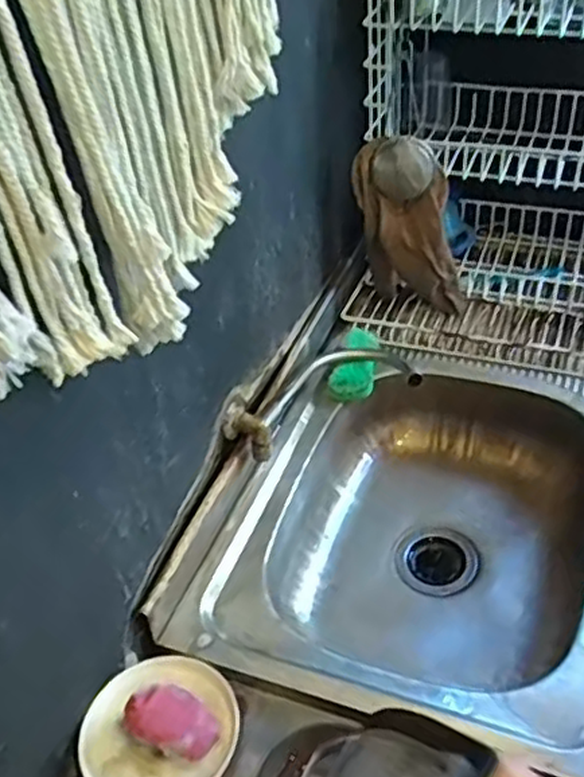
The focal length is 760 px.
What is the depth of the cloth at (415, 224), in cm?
111.0
